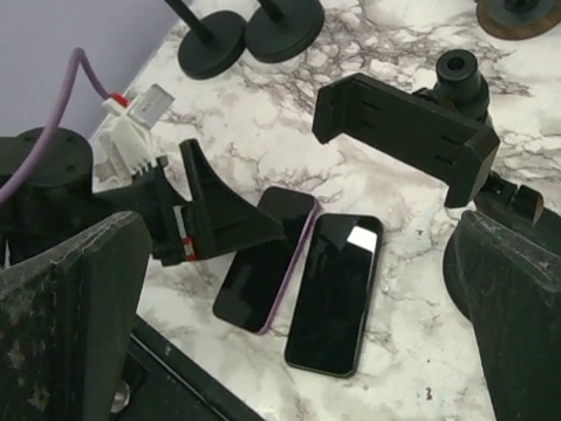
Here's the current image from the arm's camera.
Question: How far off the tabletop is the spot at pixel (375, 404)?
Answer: 0.0 cm.

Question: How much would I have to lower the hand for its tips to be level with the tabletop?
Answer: 33.0 cm.

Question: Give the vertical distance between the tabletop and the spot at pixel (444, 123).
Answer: 27.7 cm.

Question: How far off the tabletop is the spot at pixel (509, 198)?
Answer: 15.0 cm.

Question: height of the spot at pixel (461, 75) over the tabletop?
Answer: 25.8 cm.

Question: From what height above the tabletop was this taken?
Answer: 45.2 cm.

